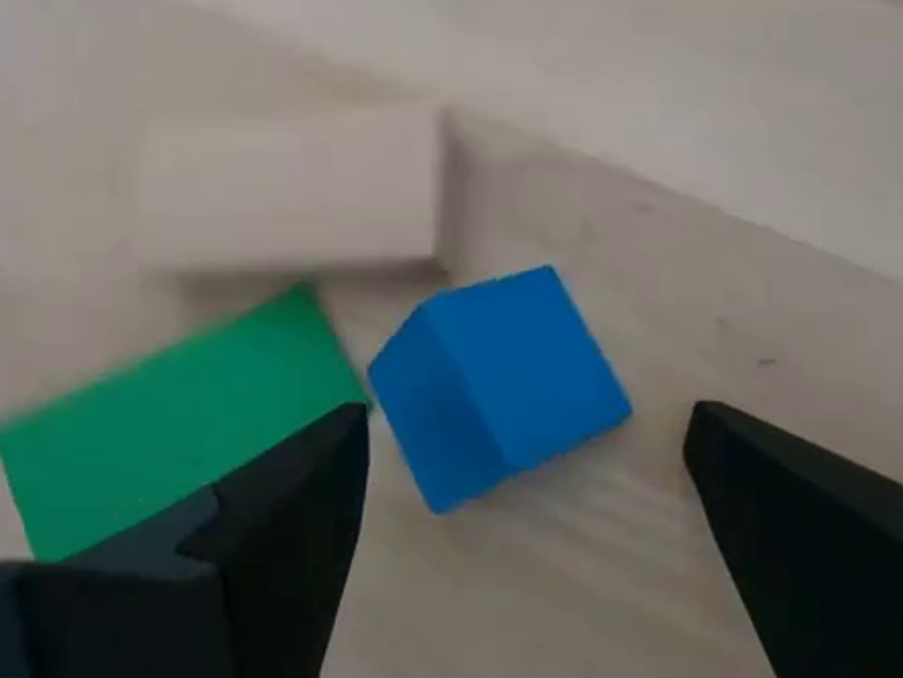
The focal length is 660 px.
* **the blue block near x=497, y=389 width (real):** 0.036 metres
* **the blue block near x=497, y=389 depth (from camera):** 0.100 metres
